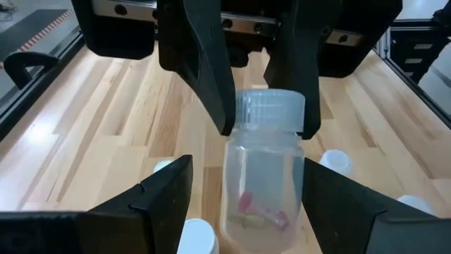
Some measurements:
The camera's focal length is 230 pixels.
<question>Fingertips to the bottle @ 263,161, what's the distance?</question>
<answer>22 millimeters.</answer>
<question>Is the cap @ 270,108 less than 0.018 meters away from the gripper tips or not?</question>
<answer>Nope</answer>
